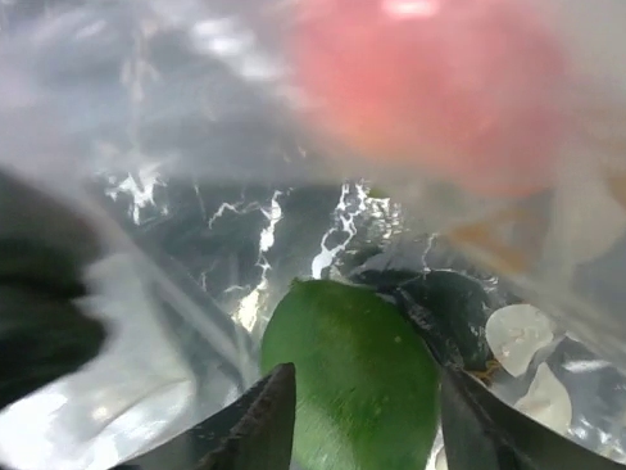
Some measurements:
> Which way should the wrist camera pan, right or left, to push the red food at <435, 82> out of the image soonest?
Left.
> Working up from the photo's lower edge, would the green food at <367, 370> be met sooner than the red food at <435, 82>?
Yes.
